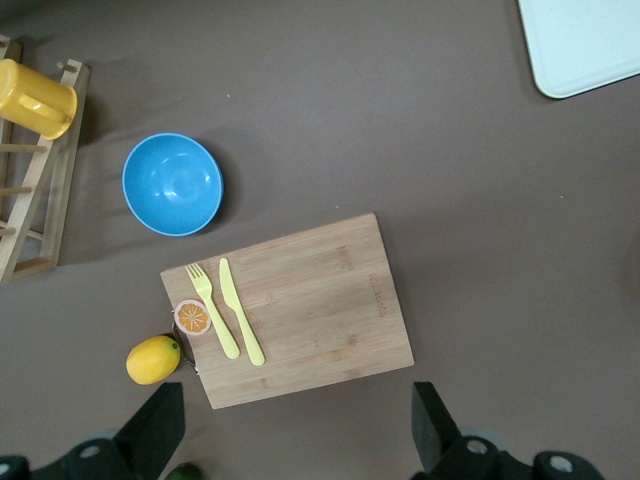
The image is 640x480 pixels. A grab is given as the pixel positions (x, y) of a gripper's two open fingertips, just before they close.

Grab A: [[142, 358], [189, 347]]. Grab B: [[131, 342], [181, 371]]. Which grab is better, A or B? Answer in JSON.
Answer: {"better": "B", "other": "finger_hits_object"}

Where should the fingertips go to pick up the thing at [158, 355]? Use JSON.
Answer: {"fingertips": [[136, 336], [178, 375]]}

